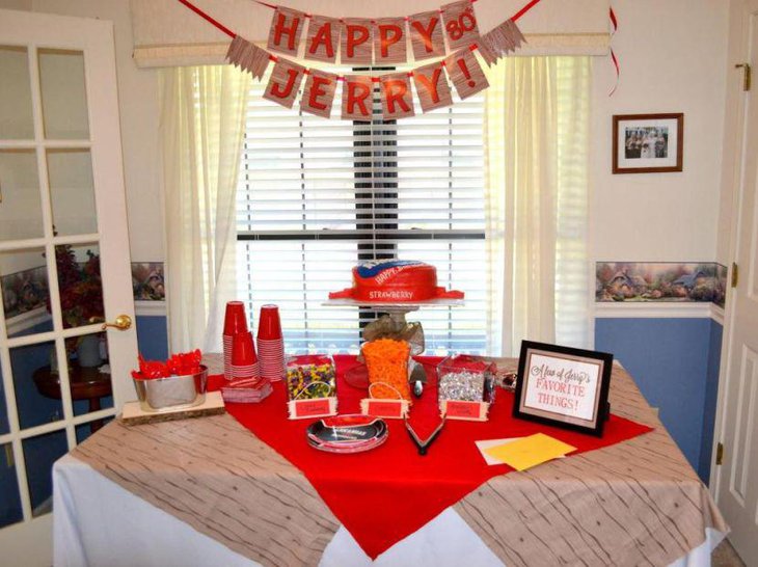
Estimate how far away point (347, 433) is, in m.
1.691
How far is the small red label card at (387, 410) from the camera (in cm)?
185.4
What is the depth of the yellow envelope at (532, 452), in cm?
161.0
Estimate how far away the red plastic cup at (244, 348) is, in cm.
200.6
